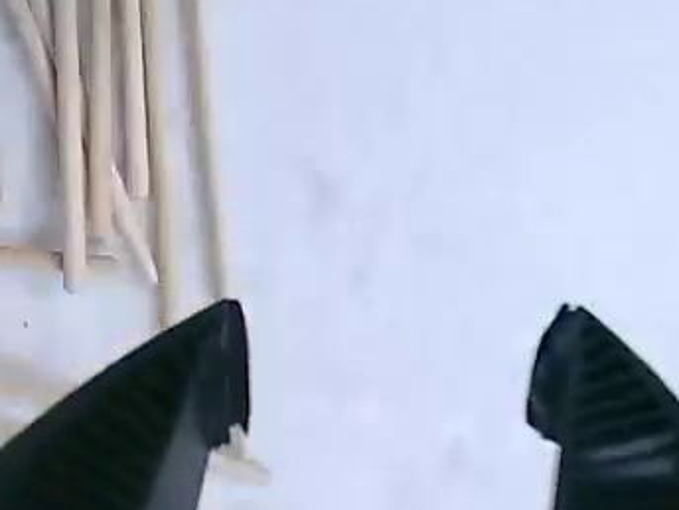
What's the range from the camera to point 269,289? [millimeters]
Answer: Around 249mm.
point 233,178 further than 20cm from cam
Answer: Yes
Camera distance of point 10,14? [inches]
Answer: Looks like 9.0in.
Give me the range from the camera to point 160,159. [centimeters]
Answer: Roughly 23.9cm from the viewpoint.
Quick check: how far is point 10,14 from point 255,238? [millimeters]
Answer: Around 88mm.
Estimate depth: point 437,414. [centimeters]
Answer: Looks like 26.4cm.
